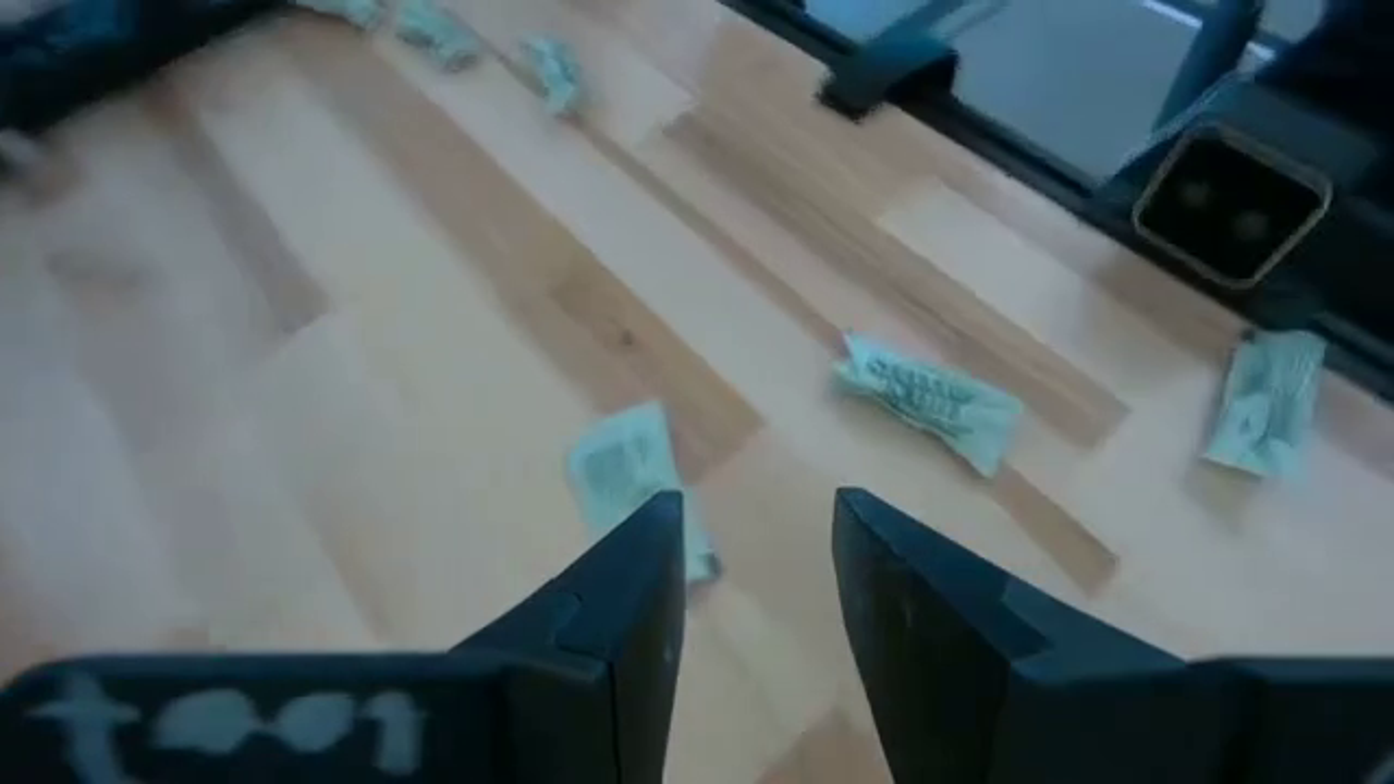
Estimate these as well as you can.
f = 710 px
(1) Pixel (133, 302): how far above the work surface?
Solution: 0.0cm
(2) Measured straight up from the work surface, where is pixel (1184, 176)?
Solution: 3.7cm
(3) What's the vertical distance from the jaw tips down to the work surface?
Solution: 10.5cm
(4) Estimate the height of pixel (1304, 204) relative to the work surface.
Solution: 4.6cm
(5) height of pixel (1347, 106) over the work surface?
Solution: 5.5cm
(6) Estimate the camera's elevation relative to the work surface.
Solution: 21.0cm
